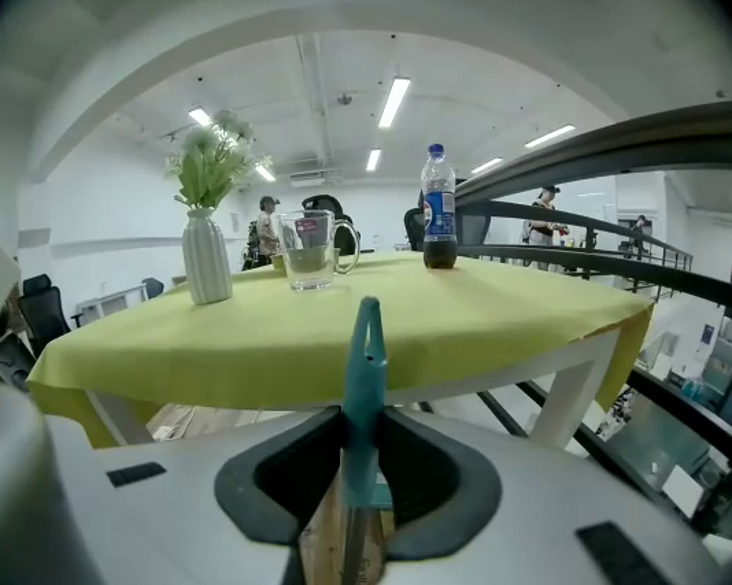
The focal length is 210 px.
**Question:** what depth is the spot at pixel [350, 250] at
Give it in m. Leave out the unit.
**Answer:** 1.34

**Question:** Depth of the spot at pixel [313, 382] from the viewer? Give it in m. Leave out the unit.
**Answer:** 0.11

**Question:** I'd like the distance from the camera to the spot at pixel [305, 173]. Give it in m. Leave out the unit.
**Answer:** 5.35

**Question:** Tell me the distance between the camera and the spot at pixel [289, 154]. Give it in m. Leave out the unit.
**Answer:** 4.64

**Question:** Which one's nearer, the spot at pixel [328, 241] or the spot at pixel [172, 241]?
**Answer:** spot at pixel [328, 241]

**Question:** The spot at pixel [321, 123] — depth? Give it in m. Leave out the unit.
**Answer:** 3.61

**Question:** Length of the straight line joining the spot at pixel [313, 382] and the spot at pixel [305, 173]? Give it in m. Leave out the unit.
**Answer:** 6.50

